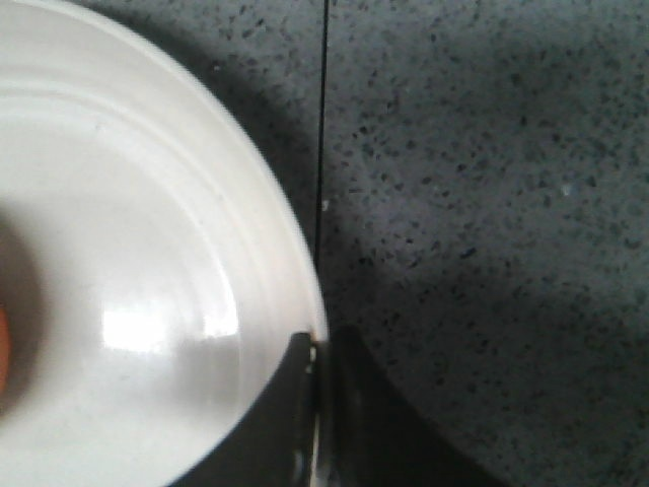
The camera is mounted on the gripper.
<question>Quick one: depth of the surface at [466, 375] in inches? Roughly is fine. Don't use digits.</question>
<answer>five inches</answer>
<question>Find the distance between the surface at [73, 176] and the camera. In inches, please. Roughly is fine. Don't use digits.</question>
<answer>six inches</answer>
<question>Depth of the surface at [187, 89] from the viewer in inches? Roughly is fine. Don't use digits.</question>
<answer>five inches</answer>
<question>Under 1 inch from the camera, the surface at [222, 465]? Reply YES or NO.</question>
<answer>NO</answer>
